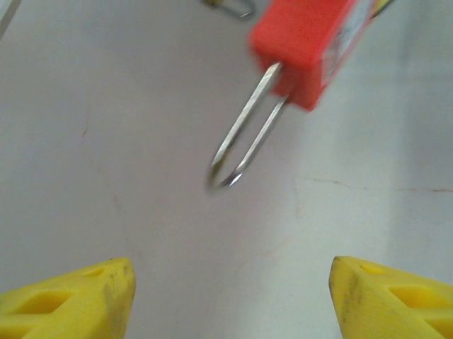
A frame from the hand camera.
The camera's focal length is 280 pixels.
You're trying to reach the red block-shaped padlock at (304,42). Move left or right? Right
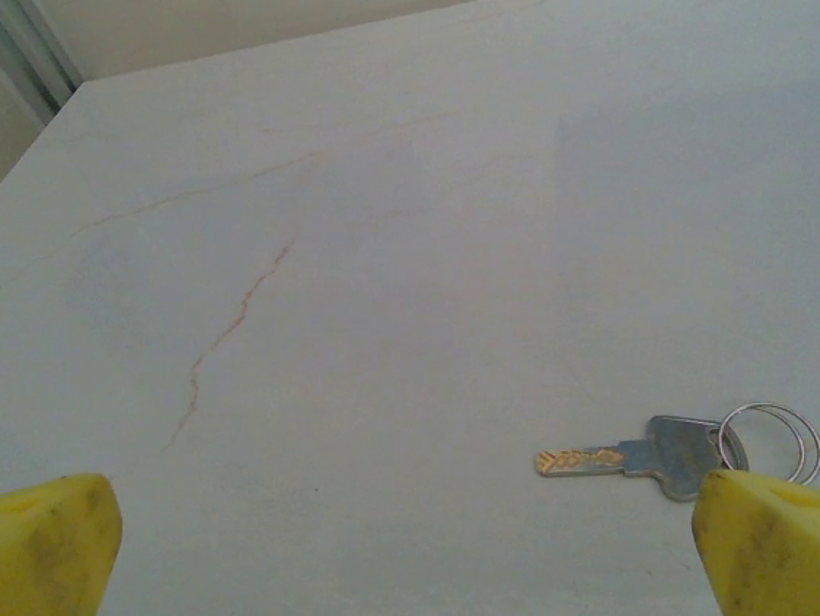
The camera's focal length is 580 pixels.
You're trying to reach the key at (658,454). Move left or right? Right
